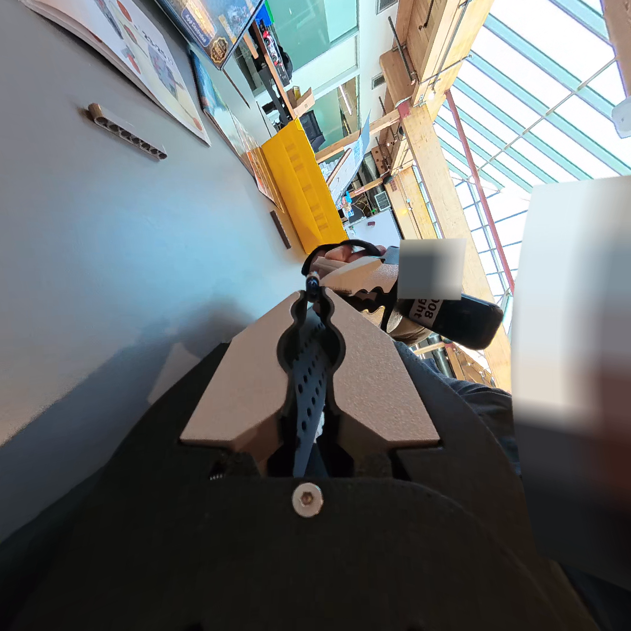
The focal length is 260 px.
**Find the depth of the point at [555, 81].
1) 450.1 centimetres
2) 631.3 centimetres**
1) 450.1 centimetres

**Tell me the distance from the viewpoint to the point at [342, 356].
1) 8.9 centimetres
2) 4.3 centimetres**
1) 8.9 centimetres

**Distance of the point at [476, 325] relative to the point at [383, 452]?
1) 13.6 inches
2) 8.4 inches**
2) 8.4 inches

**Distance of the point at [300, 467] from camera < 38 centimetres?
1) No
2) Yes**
2) Yes

